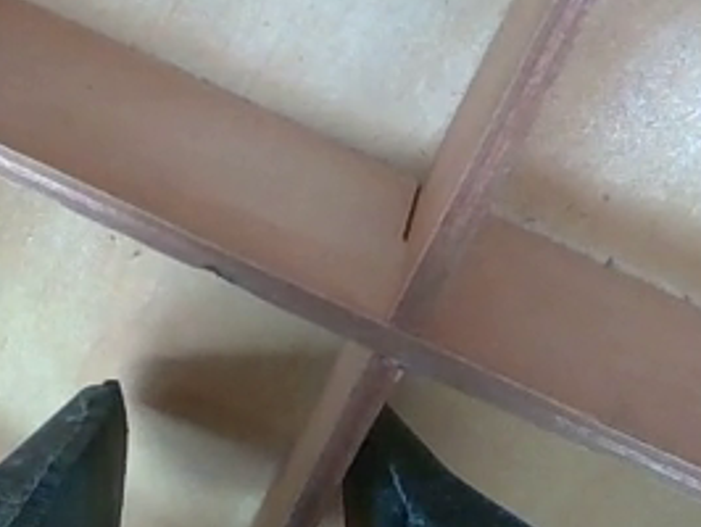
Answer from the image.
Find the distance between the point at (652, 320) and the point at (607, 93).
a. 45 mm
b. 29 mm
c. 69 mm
b.
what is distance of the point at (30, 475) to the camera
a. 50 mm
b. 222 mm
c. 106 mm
c.
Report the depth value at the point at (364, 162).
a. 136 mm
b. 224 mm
a.
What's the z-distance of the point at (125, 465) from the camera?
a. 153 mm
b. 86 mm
a.
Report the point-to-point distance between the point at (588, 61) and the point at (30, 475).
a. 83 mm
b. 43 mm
a.
